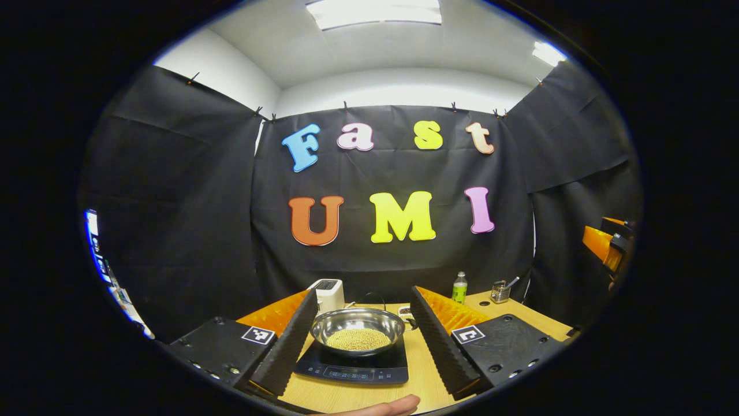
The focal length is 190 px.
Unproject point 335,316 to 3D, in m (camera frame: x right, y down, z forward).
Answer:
(-0.105, 0.389, 0.506)

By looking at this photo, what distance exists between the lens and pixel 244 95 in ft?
3.483

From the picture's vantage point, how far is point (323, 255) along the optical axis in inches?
36.24

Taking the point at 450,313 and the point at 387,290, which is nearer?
the point at 450,313

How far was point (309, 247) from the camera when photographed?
923 millimetres

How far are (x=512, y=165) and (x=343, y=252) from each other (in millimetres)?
1215

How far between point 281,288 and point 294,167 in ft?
2.594

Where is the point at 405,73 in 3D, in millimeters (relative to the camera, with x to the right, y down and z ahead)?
(400, -1655, 1408)

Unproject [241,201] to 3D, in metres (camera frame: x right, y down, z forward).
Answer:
(-0.717, -0.063, 0.867)

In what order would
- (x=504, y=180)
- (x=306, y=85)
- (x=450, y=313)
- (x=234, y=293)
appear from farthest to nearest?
(x=306, y=85), (x=504, y=180), (x=234, y=293), (x=450, y=313)

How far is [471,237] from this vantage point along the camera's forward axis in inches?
34.34

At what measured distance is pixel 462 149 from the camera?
98.0 centimetres

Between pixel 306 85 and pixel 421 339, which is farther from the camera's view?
pixel 306 85

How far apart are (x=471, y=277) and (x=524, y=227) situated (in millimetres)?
460

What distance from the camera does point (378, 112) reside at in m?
1.065

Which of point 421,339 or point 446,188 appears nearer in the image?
point 421,339

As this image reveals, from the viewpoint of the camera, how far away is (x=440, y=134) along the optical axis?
3.388ft

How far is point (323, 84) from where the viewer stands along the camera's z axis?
1.519 meters

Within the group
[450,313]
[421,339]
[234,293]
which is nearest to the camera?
[450,313]

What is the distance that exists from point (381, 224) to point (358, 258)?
236mm

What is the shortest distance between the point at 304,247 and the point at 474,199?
0.981 metres

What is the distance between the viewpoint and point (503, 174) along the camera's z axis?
0.903 metres

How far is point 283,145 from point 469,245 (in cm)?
128.4
